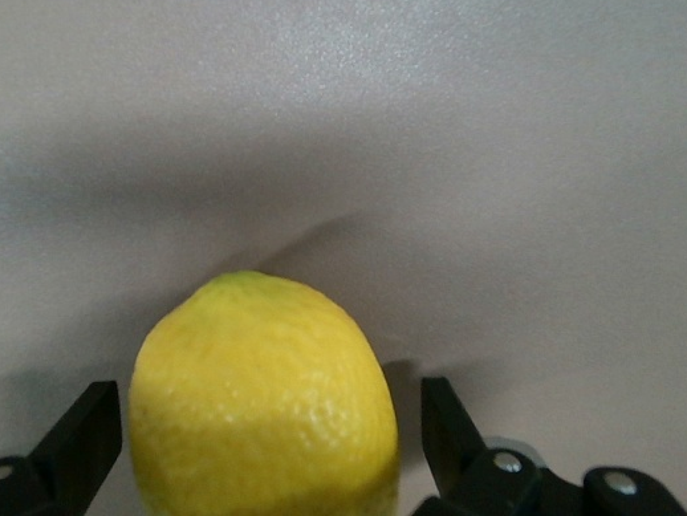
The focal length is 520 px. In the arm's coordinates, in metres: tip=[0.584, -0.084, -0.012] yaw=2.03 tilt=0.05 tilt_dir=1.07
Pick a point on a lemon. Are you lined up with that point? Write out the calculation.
Lemon: at (263, 409)
Spot straight below the gripper: (271, 386)
Gap right in the image ≈ 0.000 m
Gap up in the image ≈ 0.023 m (as if seen from straight overhead; perspective puts the point's pixel below the landing spot)
Image right, in the arm's axes = (cos(yaw), sin(yaw)) = (cos(2.03), sin(2.03)) = (-0.443, 0.896)
Image up, in the arm's axes = (-sin(yaw), cos(yaw)) = (-0.896, -0.443)
Move = gap right × image right + gap up × image up = 0.000 × (-0.443, 0.896) + 0.023 × (-0.896, -0.443) = (-0.021, -0.010) m
Target = tip + move = (0.584, -0.084) + (-0.021, -0.010) = (0.563, -0.094) m
Length of the move = √((-0.021)² + (-0.010)²) = 0.023 m
Lined up (within 0.02 m)? 0.023 ≥ 0.02, so no
